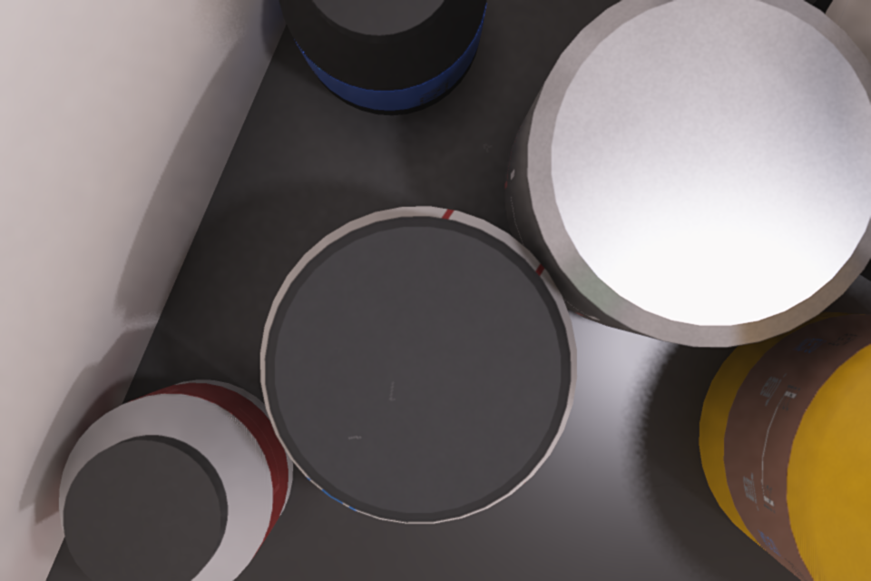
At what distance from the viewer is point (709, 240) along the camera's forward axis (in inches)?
13.29

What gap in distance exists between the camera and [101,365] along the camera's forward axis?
0.40 meters

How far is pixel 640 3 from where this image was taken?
0.34 metres

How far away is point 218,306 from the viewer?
18.10 inches

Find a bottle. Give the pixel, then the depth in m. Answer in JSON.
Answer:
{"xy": [175, 486], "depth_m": 0.364}

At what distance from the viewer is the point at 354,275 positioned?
0.35 m

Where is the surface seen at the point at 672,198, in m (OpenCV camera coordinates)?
(0.042, -0.016, 0.337)

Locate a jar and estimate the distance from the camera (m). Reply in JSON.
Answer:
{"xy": [418, 365], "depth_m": 0.348}

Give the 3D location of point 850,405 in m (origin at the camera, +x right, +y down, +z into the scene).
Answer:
(0.069, 0.019, 0.319)

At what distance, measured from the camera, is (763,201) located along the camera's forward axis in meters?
0.34

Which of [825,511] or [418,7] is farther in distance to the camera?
[418,7]

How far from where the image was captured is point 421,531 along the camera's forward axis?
0.46m

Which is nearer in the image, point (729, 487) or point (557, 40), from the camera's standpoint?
point (729, 487)

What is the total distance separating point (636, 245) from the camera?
0.34 metres

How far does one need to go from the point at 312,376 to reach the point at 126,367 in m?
0.10

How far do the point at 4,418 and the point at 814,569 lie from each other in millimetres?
142

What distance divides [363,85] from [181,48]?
0.06 meters

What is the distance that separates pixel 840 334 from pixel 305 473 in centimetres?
10.8

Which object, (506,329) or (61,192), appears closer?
(61,192)
